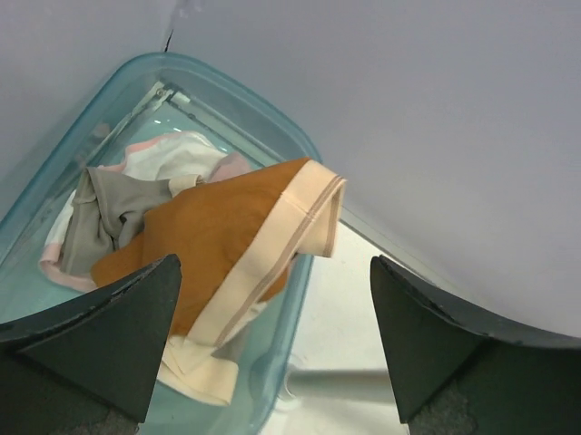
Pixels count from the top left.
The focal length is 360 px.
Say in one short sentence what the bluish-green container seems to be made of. It seems to be made of smooth plastic.
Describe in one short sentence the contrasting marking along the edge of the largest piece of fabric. A wide, pale cream band runs along its edge.
Farther one, point x=108, y=370 or the pale waistband @ x=265, y=252? Reply in plain English. Looks like the pale waistband @ x=265, y=252.
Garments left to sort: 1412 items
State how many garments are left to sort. 1412 items
I want to know how far point x=485, y=101 is from the pale waistband @ x=265, y=252. Reply in plain English. It comes to 253 mm.
From the camera, how far is point x=485, y=101? Reply in plain English. About 337 mm.
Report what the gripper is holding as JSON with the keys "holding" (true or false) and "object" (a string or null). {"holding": false, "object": null}
